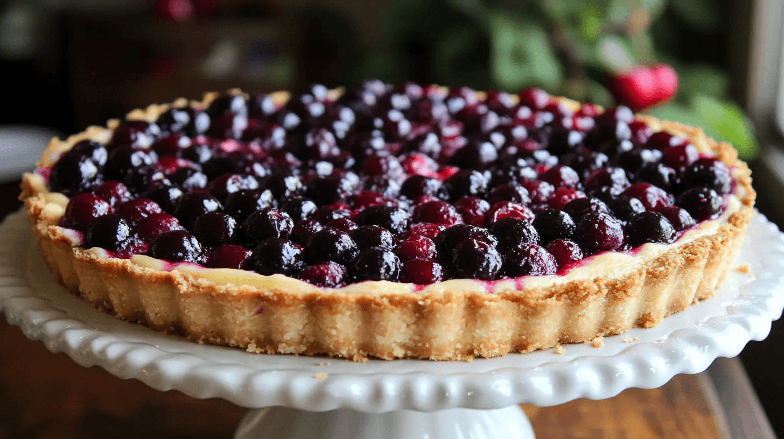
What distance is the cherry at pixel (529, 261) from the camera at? 36.9 cm
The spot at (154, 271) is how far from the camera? 37.2 cm
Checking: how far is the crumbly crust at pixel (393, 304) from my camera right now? 35.8 cm
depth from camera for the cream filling 36.3 cm
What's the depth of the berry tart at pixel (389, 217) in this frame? 39.6 cm
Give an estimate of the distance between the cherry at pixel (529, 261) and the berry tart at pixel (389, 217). 5.4 cm
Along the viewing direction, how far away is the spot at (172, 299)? 37.1 cm
